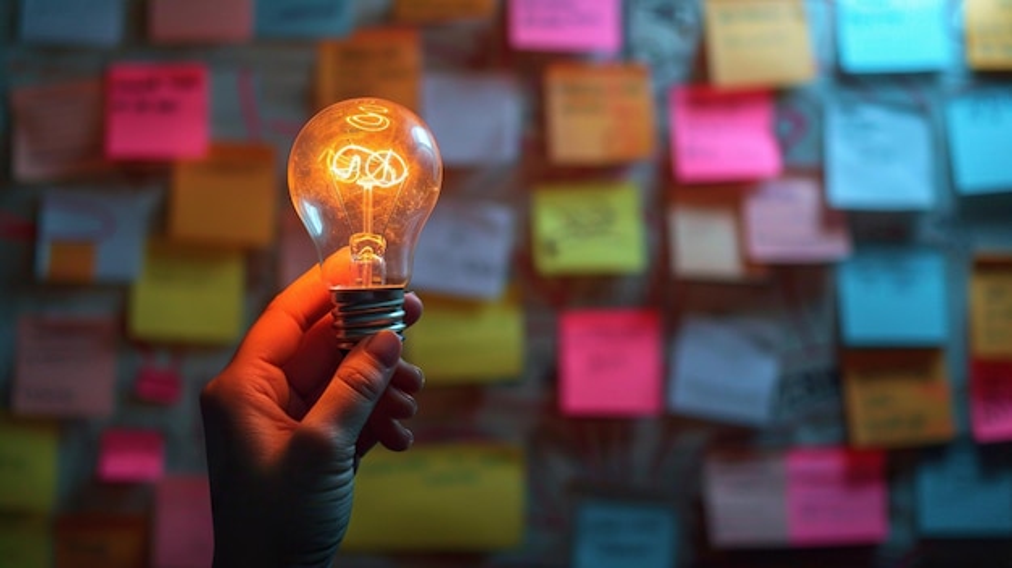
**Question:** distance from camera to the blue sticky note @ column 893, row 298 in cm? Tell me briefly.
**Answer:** Maybe 88.2 centimetres.

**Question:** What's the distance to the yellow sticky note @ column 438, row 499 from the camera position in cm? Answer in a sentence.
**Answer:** It's roughly 89.0 centimetres from the lens.

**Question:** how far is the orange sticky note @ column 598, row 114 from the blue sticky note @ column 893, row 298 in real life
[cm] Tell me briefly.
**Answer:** Estimated: 23.5 centimetres.

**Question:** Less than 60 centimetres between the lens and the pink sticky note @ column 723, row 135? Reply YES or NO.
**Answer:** NO

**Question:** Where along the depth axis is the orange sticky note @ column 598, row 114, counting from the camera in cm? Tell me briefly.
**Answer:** About 87.7 centimetres.

